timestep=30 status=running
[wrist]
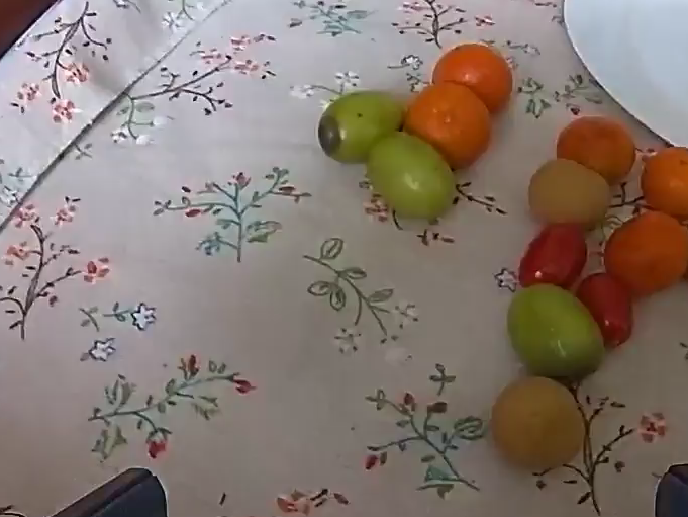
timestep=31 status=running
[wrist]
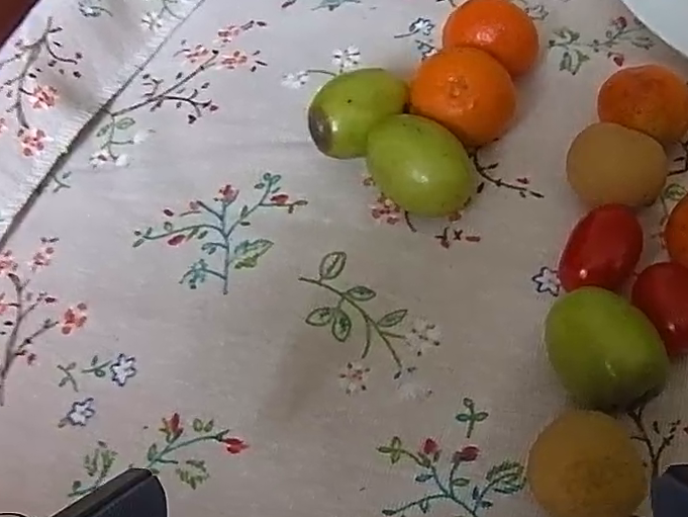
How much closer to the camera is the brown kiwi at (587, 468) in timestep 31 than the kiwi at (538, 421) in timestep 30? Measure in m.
0.052 m
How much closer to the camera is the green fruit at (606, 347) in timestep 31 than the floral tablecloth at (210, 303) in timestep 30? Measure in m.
0.073 m
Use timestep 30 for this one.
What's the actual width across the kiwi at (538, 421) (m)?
about 0.028 m
